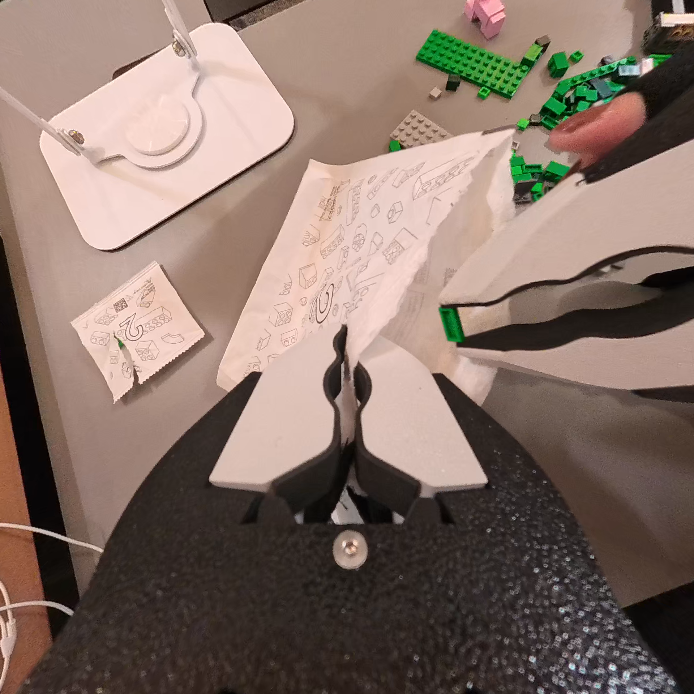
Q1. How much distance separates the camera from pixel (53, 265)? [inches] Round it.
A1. ~11 inches

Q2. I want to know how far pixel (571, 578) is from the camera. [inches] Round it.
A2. ~2 inches

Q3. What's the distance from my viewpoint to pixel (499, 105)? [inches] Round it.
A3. ~10 inches

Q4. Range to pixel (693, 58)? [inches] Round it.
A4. ~3 inches

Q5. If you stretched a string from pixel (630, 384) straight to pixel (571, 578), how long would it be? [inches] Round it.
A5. ~3 inches

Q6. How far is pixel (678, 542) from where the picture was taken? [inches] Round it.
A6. ~8 inches

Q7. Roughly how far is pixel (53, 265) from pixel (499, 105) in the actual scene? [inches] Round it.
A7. ~17 inches

